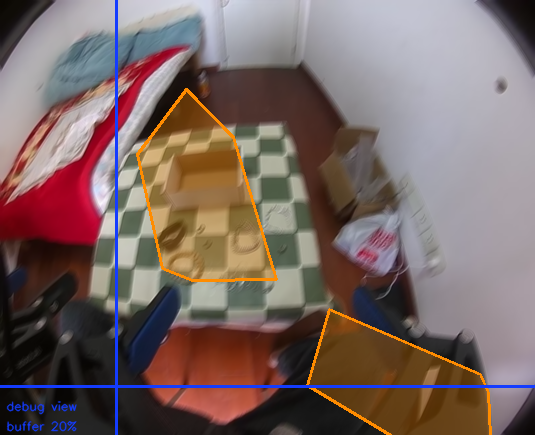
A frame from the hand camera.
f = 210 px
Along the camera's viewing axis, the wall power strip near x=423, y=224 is twenty-seven inches out.
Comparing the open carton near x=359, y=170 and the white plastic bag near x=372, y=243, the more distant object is the open carton.
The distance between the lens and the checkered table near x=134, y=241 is seventeen inches.
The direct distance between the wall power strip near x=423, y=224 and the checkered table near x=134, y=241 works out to forty inches.
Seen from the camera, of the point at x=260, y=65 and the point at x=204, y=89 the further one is the point at x=260, y=65.
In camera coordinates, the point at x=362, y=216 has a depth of thirty-four inches.
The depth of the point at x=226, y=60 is seventy inches.
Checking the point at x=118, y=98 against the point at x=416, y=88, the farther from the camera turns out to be the point at x=118, y=98.
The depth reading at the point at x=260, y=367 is twenty-seven inches.
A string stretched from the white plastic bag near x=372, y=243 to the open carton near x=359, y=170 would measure sixteen inches.
